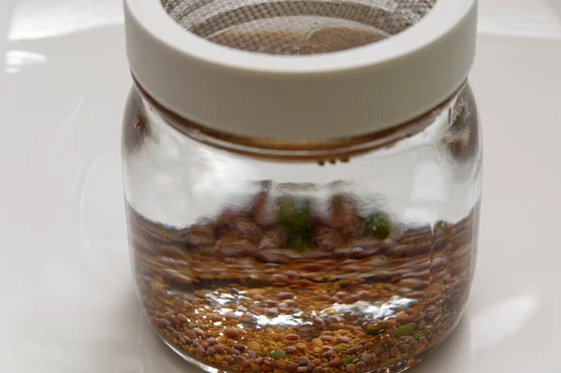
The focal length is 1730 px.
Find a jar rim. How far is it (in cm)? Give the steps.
Position in the image: (298, 146)
Opposite edges: (158, 115), (447, 115)
Size in pixels = 447 - 158 = 289 px
Actual size ~ 7.4 cm
Distance = focal length * actual size / size in pixels = 1730 * 7.4 / 289 = 44.3 cm
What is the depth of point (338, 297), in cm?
47.1
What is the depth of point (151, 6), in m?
0.452
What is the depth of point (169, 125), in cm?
46.3
